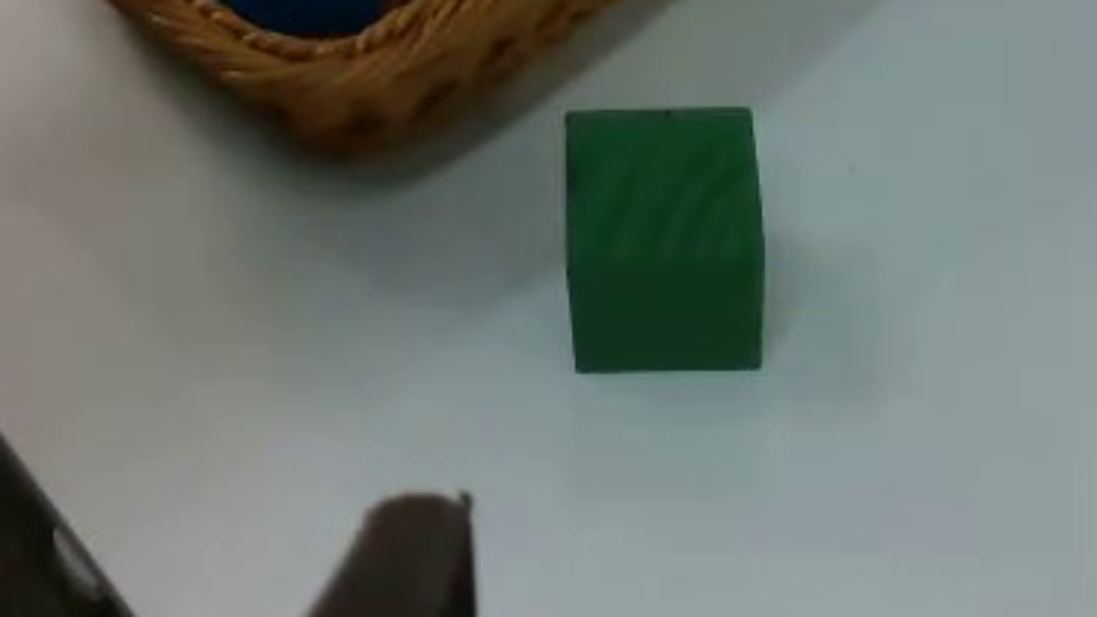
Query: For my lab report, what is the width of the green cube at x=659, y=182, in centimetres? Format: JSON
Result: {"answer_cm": 4.8}
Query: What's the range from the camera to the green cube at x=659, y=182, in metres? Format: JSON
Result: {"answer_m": 0.450}
